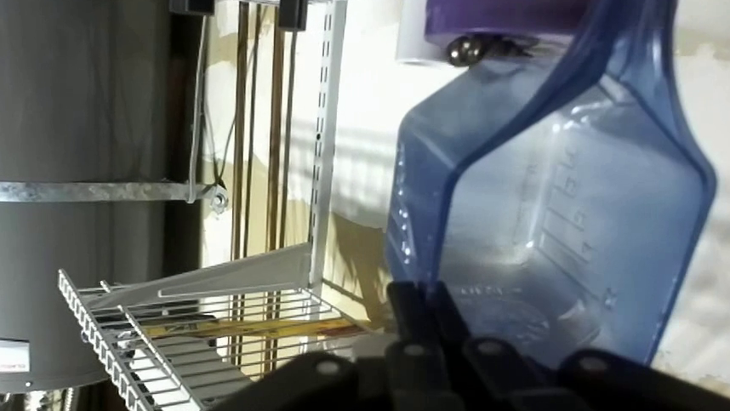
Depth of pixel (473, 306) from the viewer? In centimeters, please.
Roughly 18.1 cm from the viewpoint.
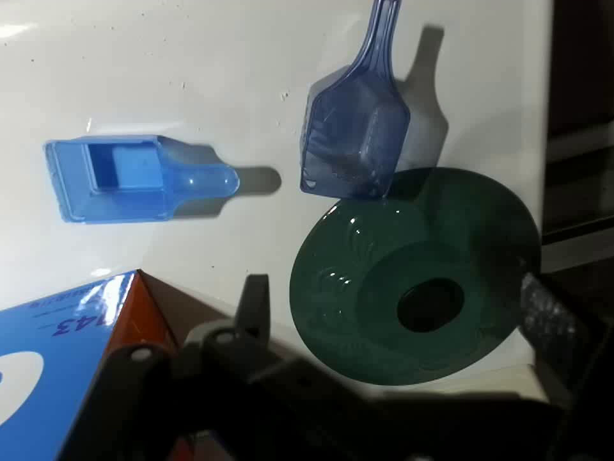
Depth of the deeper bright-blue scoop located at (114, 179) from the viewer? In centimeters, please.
Roughly 38.1 cm from the viewpoint.
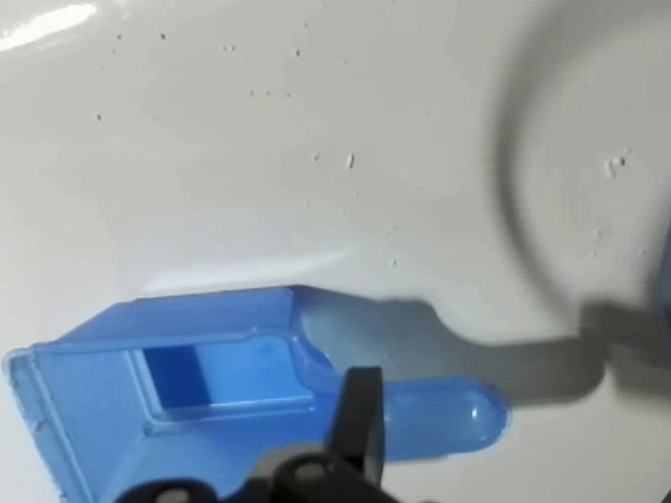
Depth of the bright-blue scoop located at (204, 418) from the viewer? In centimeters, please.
Roughly 26.8 cm from the viewpoint.
